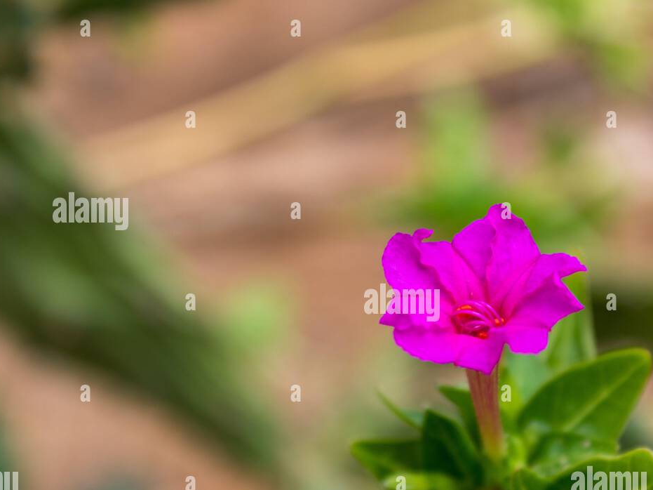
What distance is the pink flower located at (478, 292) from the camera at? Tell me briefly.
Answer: Approximately 23.7 cm.
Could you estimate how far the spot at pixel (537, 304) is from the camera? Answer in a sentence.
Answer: I'd estimate 22.8 cm.
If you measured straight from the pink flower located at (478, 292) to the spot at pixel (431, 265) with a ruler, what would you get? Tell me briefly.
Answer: Best guess: 1.2 cm.
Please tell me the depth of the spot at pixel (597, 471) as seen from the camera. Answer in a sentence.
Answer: Its depth is about 24.1 cm.
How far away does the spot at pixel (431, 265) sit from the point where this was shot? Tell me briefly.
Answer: Maybe 22.9 cm.
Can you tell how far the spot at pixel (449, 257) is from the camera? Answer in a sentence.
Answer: Its depth is about 23.2 cm.
